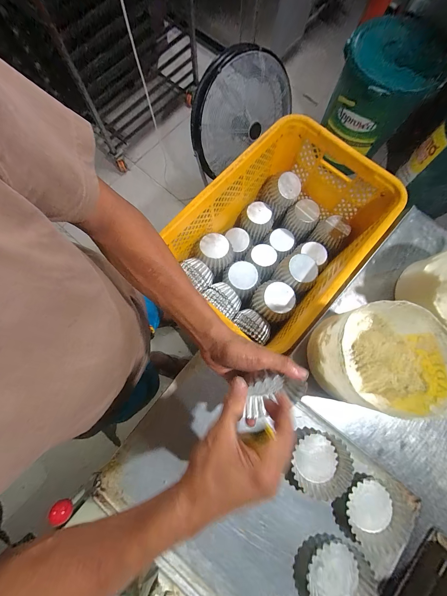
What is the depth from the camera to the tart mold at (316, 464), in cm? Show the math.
Edges: (327, 432), (311, 497)
Real size across the view: about 11.5 cm
Size in pixels = sqrt((327 - 311)^2 + (497 - 432)^2) = 67 px
Focal length: about 230 px
Distance = focal length * real size / size in pixels = 230 * 11.5 / 67 = 39.5 cm
